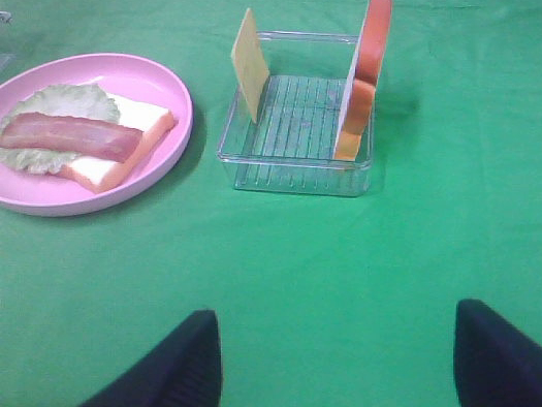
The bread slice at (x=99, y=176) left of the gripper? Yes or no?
yes
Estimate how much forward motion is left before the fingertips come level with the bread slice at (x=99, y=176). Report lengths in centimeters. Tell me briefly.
Roughly 32.9cm ahead of the tips.
